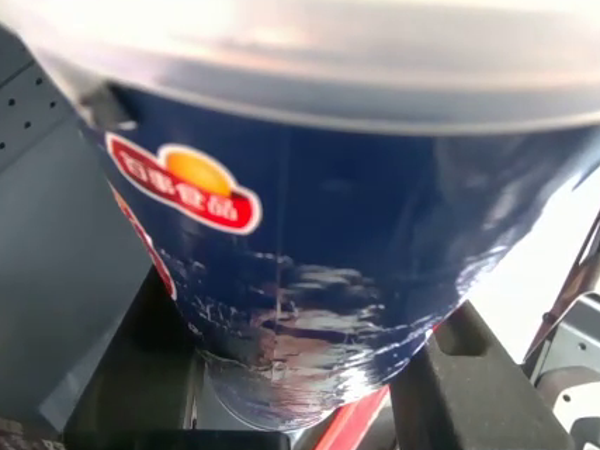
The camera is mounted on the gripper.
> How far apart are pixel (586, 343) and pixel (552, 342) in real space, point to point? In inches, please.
1.1 inches.
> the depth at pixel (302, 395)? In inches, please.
3.6 inches.
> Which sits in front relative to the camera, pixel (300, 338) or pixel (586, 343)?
Pixel (300, 338).
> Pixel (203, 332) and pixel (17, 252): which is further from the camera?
Pixel (17, 252).
